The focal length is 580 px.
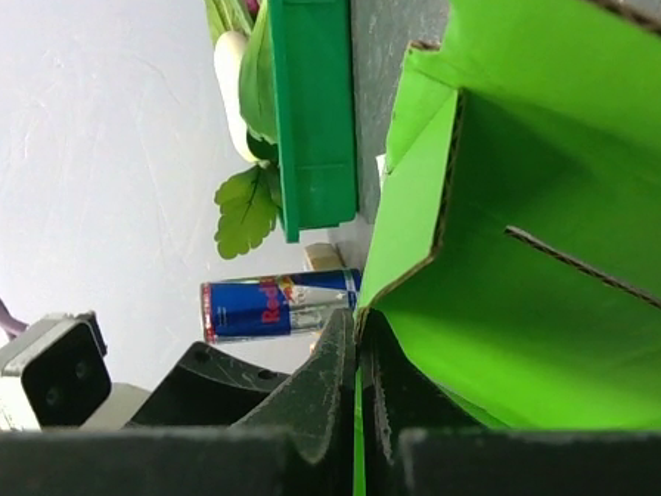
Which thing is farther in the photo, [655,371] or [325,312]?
[325,312]

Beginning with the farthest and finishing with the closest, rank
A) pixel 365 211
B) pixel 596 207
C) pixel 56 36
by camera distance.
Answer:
pixel 56 36 > pixel 365 211 > pixel 596 207

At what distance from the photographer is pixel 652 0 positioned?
125mm

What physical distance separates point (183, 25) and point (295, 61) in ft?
1.209

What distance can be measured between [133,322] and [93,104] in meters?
0.277

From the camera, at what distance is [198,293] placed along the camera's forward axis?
756 mm

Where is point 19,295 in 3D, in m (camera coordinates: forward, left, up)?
(0.731, 0.382, -0.059)

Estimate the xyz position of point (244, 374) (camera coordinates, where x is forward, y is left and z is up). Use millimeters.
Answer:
(274, 40, -59)

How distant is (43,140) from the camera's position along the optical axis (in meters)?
0.728

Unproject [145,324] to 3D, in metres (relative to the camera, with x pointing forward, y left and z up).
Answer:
(0.750, 0.235, -0.097)

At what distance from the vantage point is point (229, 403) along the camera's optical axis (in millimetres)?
266

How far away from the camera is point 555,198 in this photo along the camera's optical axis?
0.394ft

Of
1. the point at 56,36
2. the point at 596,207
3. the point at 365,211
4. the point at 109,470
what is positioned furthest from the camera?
the point at 56,36

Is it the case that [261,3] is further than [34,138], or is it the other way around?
[34,138]

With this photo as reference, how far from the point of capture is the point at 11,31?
2.354ft

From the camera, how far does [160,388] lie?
265mm

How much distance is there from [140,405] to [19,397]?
5.0 centimetres

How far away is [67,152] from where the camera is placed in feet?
2.401

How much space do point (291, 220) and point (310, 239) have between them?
297 mm

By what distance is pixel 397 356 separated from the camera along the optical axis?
0.110m

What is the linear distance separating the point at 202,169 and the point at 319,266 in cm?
25.1

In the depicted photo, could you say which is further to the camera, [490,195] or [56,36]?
[56,36]

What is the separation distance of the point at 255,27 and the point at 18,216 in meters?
0.424
